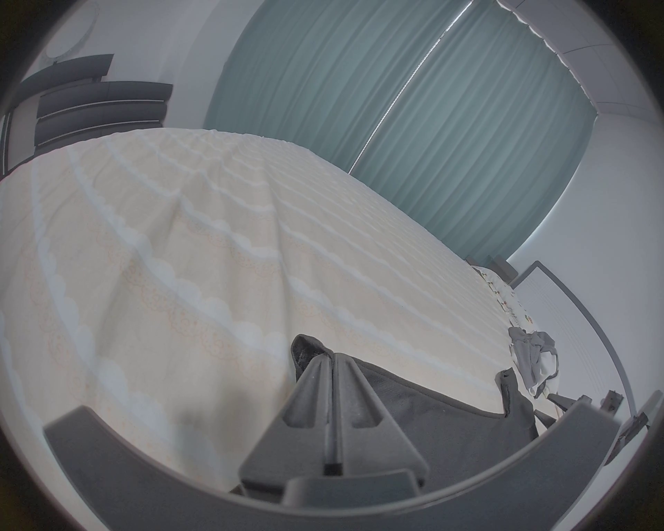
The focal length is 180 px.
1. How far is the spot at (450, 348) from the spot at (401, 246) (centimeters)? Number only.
28.7
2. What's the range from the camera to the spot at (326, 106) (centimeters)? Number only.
109.8
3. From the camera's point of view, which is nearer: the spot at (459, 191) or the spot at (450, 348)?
spot at (450, 348)
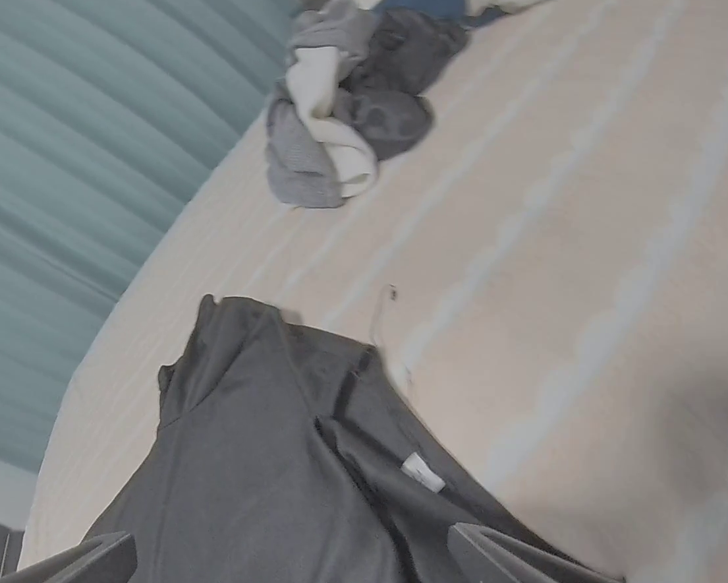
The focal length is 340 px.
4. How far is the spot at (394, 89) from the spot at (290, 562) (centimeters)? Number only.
42.1
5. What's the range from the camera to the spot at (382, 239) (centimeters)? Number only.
27.0
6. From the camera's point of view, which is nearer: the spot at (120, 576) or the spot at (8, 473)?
spot at (120, 576)
